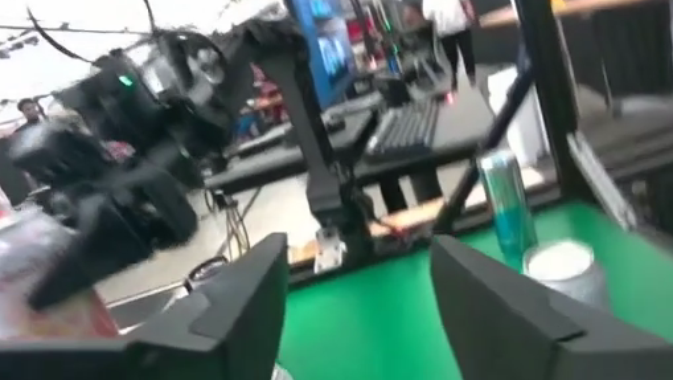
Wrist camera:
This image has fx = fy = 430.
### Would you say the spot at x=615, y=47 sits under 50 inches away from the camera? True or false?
False.

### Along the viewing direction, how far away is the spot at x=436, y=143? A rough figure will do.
40 inches.

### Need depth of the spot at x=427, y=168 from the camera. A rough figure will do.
Depth: 40 inches.

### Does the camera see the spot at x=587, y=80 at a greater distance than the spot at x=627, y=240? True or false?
True.

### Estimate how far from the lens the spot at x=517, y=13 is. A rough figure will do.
Roughly 24 inches.

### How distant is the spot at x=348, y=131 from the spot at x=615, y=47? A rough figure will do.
Around 107 inches, point to point.

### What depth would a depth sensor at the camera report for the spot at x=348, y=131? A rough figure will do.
45 inches, roughly.

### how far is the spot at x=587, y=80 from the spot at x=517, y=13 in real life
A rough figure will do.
Estimated: 126 inches.

